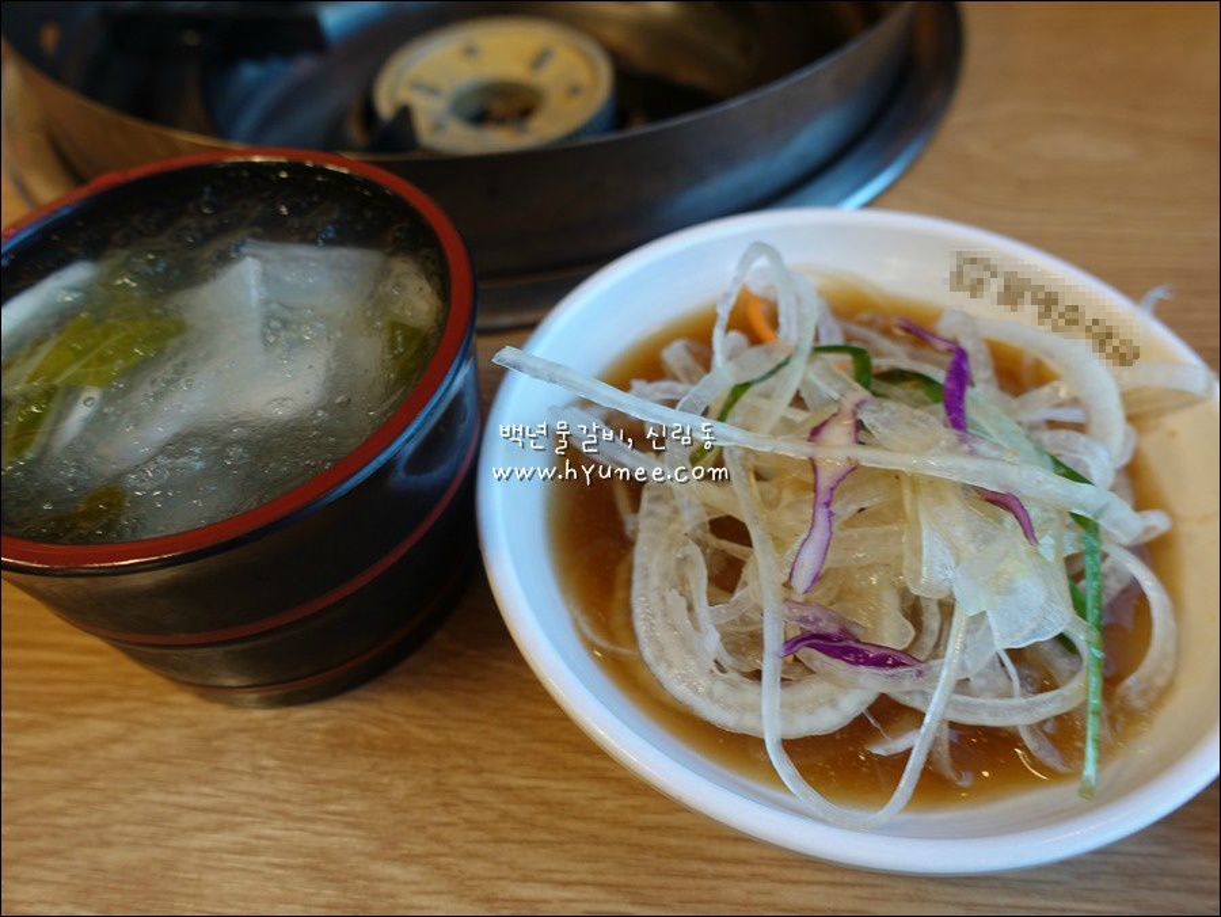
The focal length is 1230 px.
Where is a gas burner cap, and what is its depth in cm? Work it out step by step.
Location: (498, 84)
Opposite edges: (373, 90), (612, 82)
Size in pixels = sqrt((612 - 373)^2 + (90 - 82)^2) = 239 px
Real size ≈ 9.0 cm
Distance from the camera = focal length * real size / size in pixels = 1230 * 9.0 / 239 = 46.3 cm
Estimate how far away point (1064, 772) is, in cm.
26.3
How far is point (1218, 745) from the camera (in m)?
0.24
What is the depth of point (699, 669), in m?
0.27
